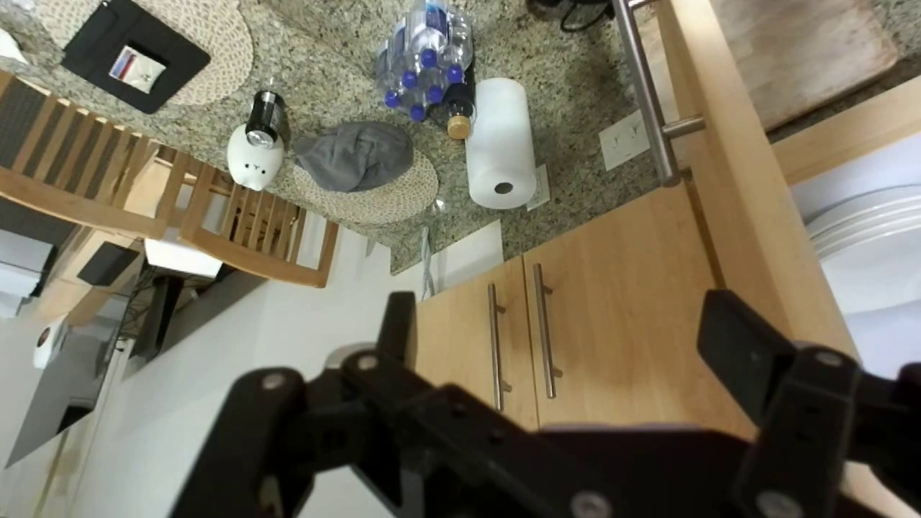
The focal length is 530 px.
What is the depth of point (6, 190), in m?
1.223
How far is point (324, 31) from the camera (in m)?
1.080
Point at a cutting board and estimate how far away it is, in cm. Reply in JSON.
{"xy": [810, 45], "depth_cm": 90.5}
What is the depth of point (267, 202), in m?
1.802
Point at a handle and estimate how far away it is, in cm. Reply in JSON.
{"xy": [551, 373], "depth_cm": 71.7}
